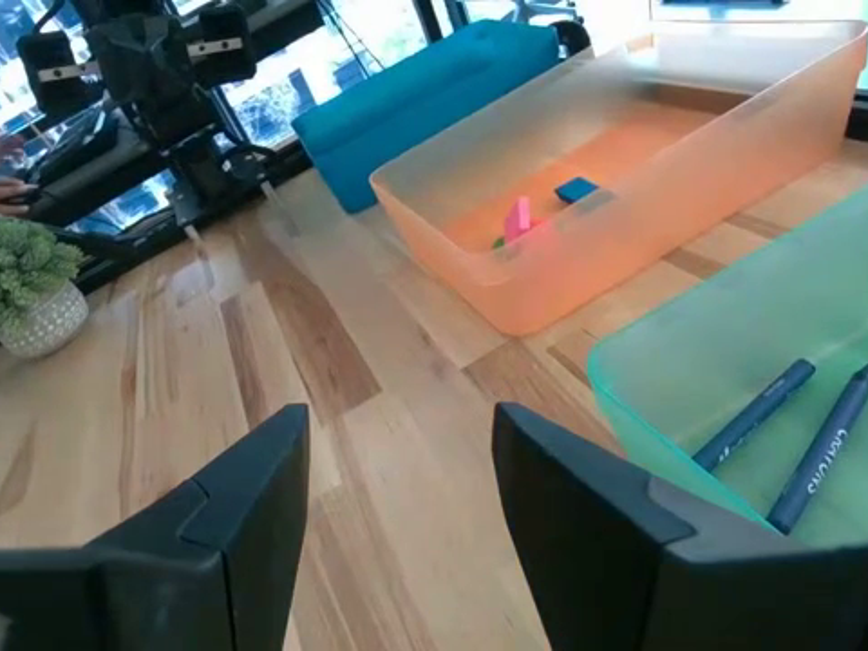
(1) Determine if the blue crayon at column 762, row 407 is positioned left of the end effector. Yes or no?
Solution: no
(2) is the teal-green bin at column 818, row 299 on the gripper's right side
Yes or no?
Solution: yes
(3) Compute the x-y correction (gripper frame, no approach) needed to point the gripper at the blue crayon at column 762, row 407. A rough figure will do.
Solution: right by 16 centimetres, down by 6 centimetres
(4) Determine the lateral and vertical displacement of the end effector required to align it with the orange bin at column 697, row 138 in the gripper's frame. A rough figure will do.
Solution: right by 17 centimetres, up by 4 centimetres
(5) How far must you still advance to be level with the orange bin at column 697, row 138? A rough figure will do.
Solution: 22 centimetres
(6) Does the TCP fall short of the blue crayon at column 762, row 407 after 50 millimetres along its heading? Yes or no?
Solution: yes
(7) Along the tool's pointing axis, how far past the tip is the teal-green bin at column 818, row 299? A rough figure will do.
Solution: 14 centimetres
